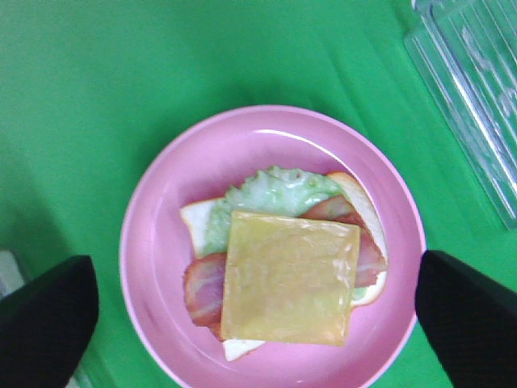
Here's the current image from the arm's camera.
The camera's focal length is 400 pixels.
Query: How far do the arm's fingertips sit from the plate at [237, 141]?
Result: That's about 7.1 inches.
